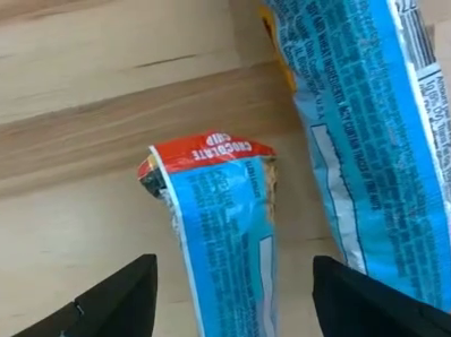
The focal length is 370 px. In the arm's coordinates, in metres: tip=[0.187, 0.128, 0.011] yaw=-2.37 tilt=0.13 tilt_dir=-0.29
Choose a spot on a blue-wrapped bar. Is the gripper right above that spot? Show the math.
Blue-wrapped bar: pixel (226, 282)
Where the gripper would land: (235, 271)
Offset right in the picture ≈ -0.003 m
Offset up in the picture ≈ 0.004 m
Picture right, in the arm's axes = (cos(yaw), sin(yaw)) = (cos(-2.37), sin(-2.37)) = (-0.717, -0.697)
Picture up, in the arm's axes = (-sin(yaw), cos(yaw)) = (0.697, -0.717)
Move = offset right × picture right + offset up × picture up = -0.003 × (-0.717, -0.697) + 0.004 × (0.697, -0.717) = (0.005, -0.001) m
Target = tip + move = (0.187, 0.128) + (0.005, -0.001) = (0.192, 0.127) m
Length of the move = √(0.005² + (-0.001)²) = 0.005 m
Lined up (within 0.02 m)? 0.005 < 0.02, so yes
